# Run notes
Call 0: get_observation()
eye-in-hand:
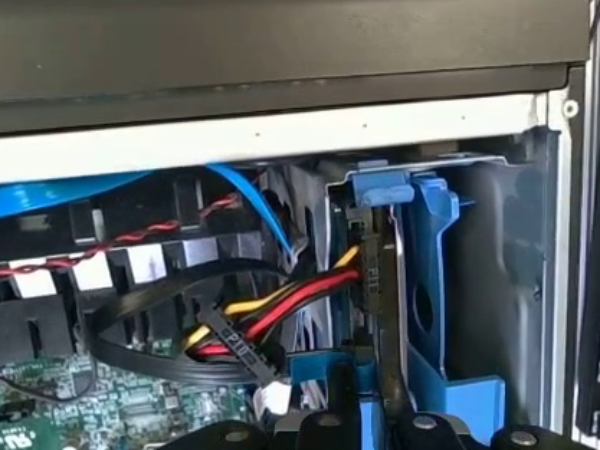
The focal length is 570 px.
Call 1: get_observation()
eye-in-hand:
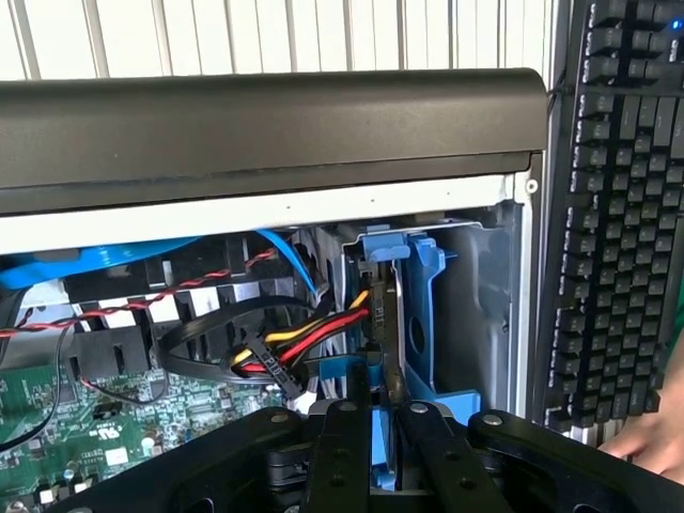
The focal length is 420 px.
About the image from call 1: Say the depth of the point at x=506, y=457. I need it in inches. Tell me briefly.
Estimated at 3.8 inches.
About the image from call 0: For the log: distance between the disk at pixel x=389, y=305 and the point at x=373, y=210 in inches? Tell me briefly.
My estimate is 1.2 inches.
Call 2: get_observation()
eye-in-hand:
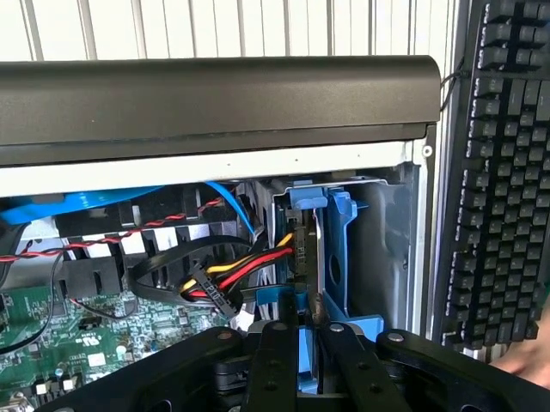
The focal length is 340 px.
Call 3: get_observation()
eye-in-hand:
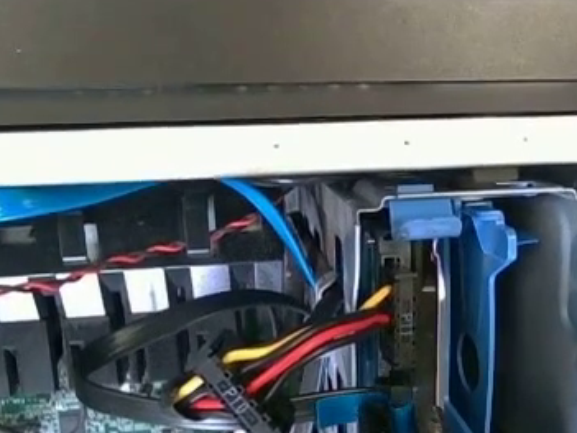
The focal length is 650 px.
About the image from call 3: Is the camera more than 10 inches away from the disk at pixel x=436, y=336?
no
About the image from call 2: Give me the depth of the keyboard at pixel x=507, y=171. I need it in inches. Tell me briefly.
Maybe 12.7 inches.
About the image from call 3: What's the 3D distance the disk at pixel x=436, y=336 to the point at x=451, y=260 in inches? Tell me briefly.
My estimate is 1.7 inches.
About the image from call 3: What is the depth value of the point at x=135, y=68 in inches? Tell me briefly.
Roughly 5.2 inches from the viewpoint.
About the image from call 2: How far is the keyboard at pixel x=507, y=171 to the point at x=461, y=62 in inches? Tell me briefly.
My estimate is 4.5 inches.
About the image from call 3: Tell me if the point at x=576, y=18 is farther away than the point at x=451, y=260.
no
